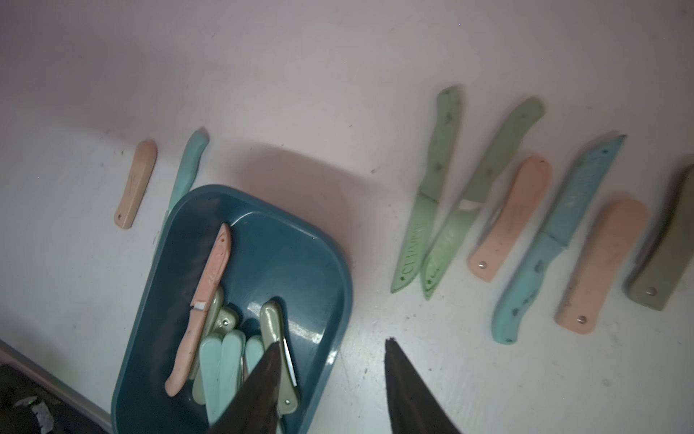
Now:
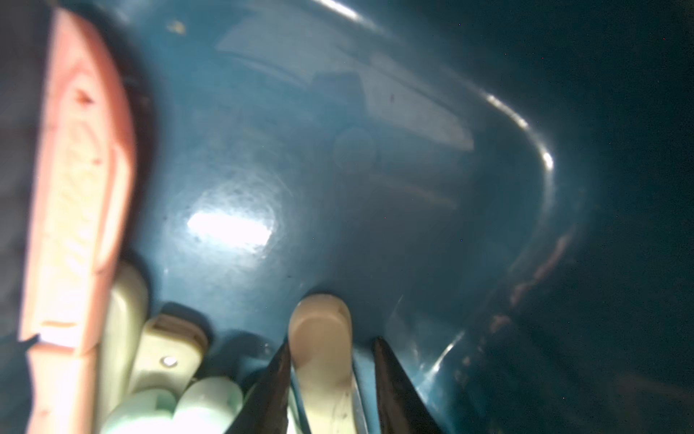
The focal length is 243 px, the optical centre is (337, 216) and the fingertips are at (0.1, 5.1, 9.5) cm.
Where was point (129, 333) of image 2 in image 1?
[216, 310]
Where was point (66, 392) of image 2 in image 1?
[195, 326]
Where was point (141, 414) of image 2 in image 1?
[213, 338]
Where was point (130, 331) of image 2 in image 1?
[216, 309]
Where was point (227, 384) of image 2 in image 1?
[242, 332]
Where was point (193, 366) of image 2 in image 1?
[233, 325]
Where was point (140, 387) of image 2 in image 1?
[214, 332]
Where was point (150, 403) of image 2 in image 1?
[216, 336]
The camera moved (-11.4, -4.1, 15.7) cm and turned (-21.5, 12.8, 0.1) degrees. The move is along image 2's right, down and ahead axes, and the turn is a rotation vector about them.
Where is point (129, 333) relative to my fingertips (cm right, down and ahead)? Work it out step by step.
In image 1: (216, 310)
Lens distortion: small, but non-square pixels can throw off triangulation
Depth by eye ≈ 8.6 cm
Right of the camera ≈ -7.3 cm
Down from the camera ≈ 3.8 cm
Offset = (right, down, depth) - fingertips = (-7.3, 3.8, 8.6) - (0.1, 5.1, 9.5) = (-7.4, -1.3, -0.9) cm
Would closing now pinch that exact spot? no
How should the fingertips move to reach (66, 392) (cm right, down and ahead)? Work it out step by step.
In image 1: (195, 326)
Lens distortion: small
With the camera's turn undone = (195, 326) rotated by (21.5, -12.8, -0.1) degrees = (130, 237)
Shift in y = 237 - 392 = -155 px
Pixels from centre = 237 - 216 = 21 px
Depth = (focal length × move down - pixels from centre × move ahead) / shift = (243 × (-4.1) - 21 × 15.7) / (-155) = (-996.3 - 329.7) / (-155) = -1326 / (-155) = 8.6 cm
Right of the camera ≈ -9.6 cm
Down from the camera ≈ 5.8 cm
Offset = (right, down, depth) - fingertips = (-9.6, 5.8, 8.6) - (0.1, 5.1, 9.5) = (-9.7, 0.7, -0.9) cm
Would closing now pinch that exact spot? no
